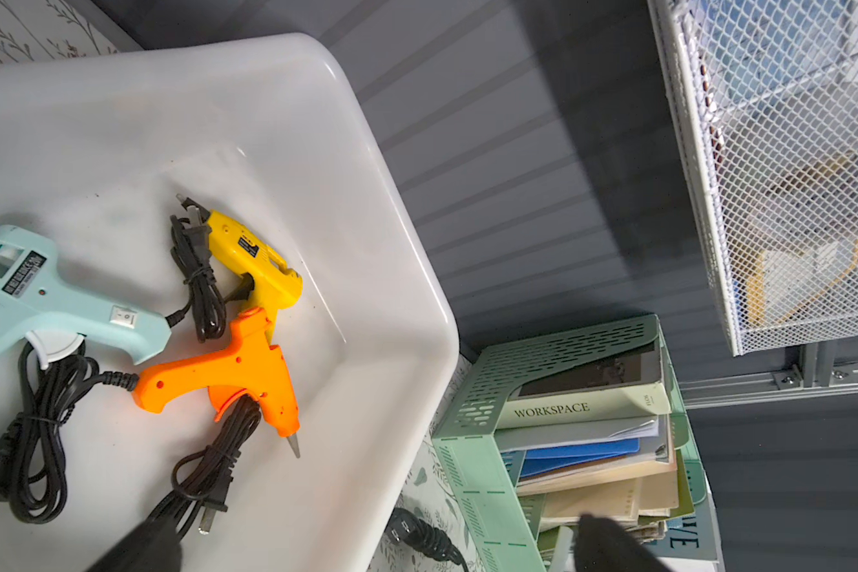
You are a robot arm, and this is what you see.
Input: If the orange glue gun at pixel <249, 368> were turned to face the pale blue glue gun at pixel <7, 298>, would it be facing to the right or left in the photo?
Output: Left
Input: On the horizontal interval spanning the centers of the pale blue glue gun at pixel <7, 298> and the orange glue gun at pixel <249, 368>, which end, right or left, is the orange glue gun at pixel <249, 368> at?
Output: Right
